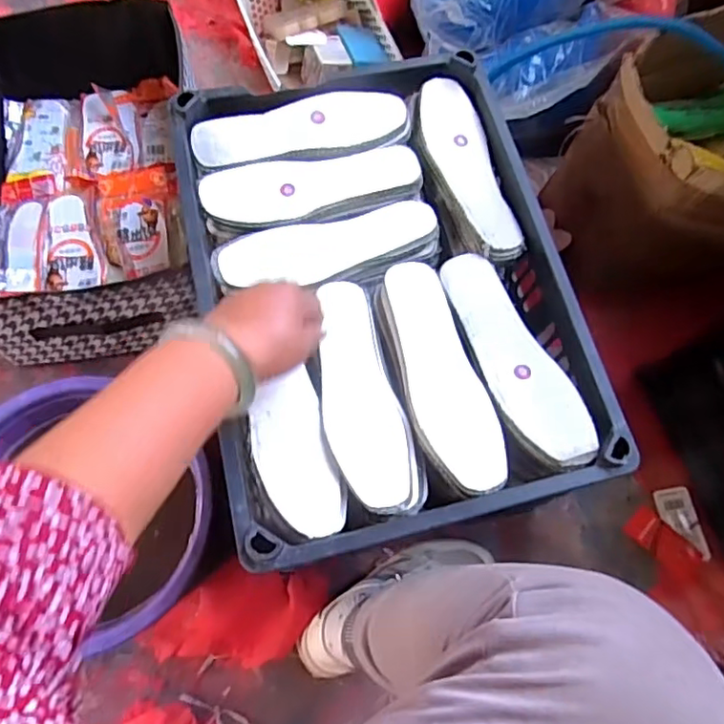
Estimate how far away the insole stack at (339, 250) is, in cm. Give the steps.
Edge pixels: (212, 274), (438, 227)
True size ≈ 23.7 cm
Apparent size = √((438 - 212)² + (274 - 227)²) = 231 px
Focal length ≈ 590 px
Distance from the camera = focal length × true size / apparent size = 590 × 23.7 / 231 = 60.5 cm
